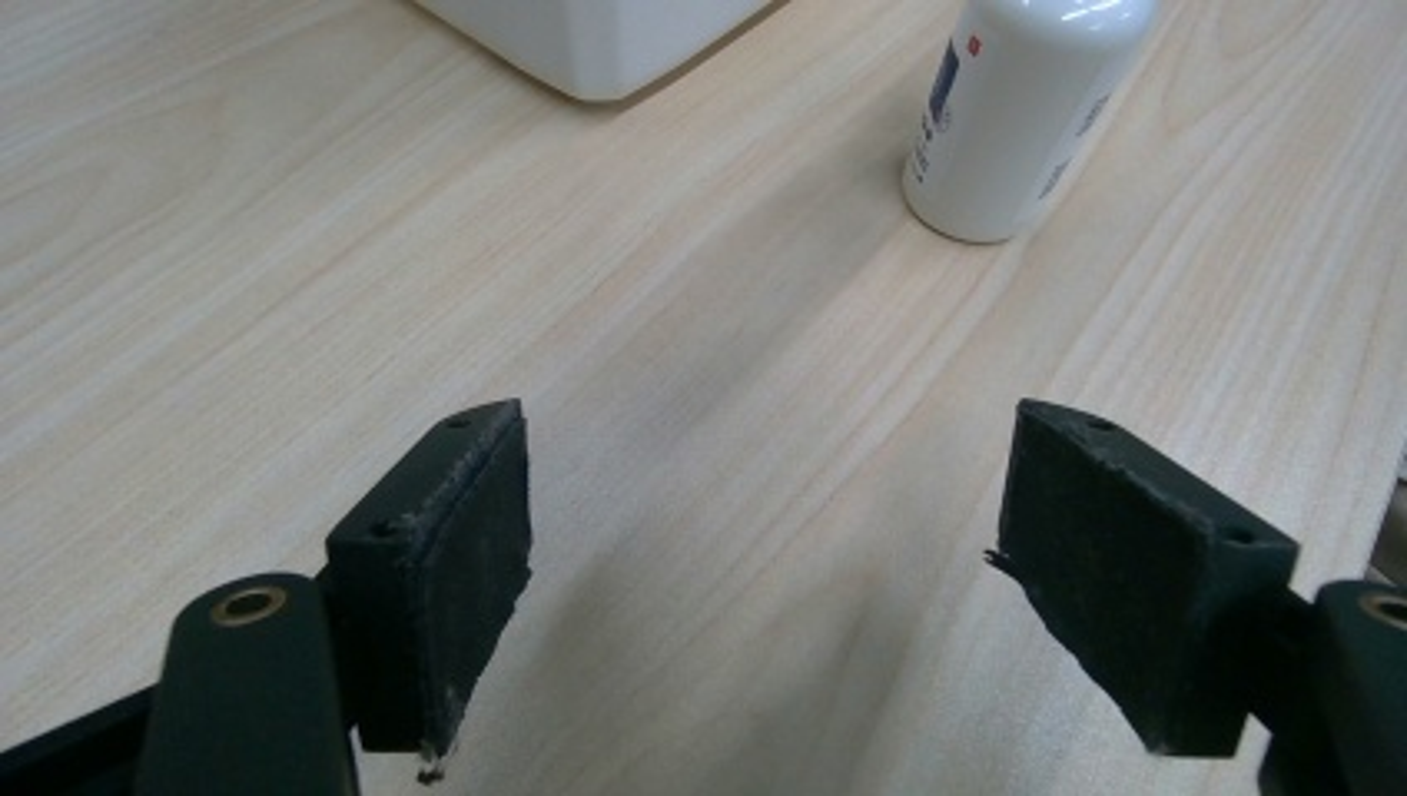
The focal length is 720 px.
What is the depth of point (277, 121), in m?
0.170
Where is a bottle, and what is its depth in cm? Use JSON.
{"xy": [1043, 54], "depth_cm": 11.9}
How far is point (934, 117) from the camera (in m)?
0.144
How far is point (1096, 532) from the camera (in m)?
0.079
